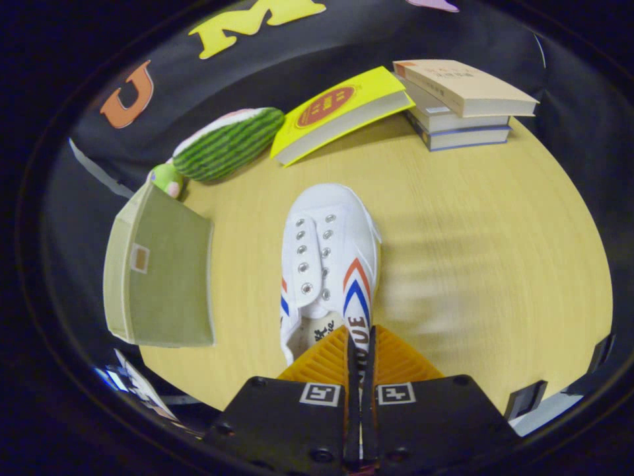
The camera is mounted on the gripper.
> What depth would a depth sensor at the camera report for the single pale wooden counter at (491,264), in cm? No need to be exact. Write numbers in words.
eighteen centimetres
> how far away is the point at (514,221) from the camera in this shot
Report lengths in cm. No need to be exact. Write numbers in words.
nineteen centimetres
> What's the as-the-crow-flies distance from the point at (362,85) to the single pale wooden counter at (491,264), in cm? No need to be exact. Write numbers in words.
thirty-eight centimetres
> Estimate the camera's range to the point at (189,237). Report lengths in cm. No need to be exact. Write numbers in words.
thirty-four centimetres
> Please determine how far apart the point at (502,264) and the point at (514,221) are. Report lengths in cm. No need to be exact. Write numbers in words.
seven centimetres
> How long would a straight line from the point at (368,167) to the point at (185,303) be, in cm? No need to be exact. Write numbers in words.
thirty-eight centimetres
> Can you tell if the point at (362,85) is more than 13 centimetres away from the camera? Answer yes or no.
yes
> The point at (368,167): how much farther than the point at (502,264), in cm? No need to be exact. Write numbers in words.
thirteen centimetres
